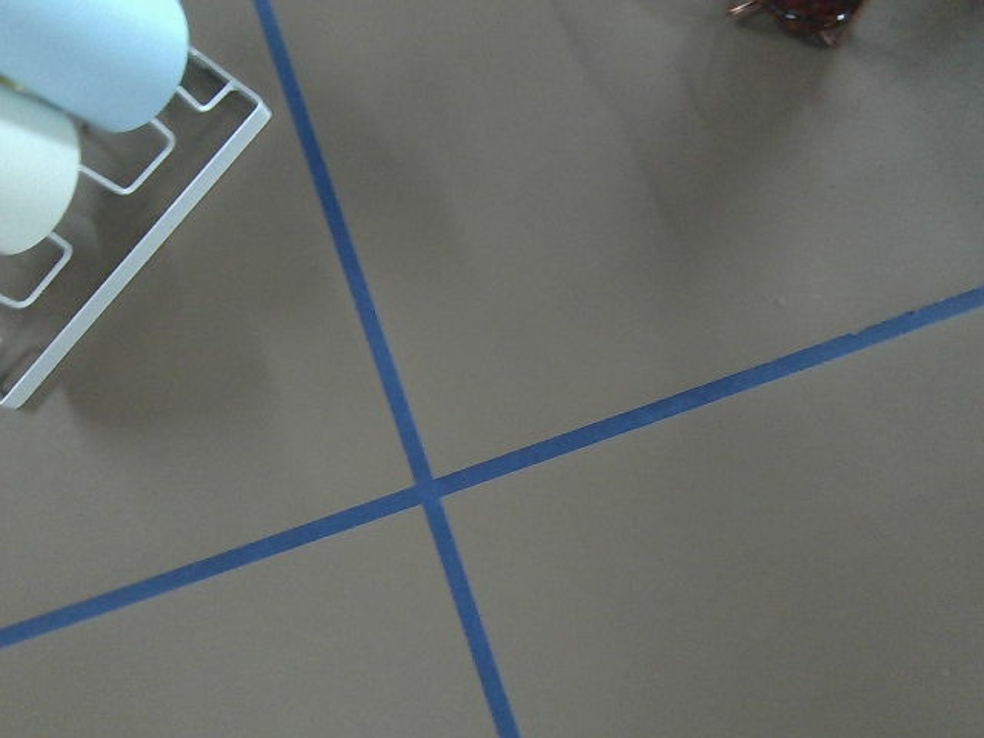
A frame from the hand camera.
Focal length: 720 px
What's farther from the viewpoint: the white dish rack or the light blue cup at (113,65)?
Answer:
the white dish rack
